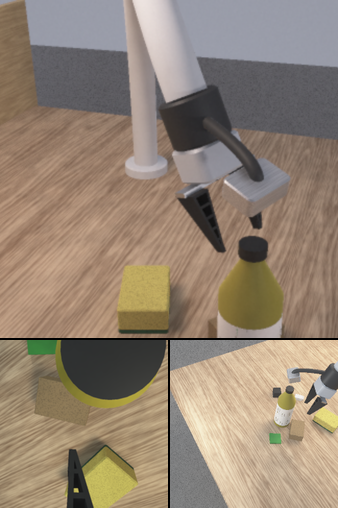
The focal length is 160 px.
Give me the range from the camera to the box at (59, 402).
about 23 cm
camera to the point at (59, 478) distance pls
about 32 cm
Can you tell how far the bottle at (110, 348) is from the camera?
about 5 cm
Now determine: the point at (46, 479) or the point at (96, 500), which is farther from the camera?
the point at (46, 479)
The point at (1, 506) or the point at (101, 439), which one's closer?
the point at (101, 439)
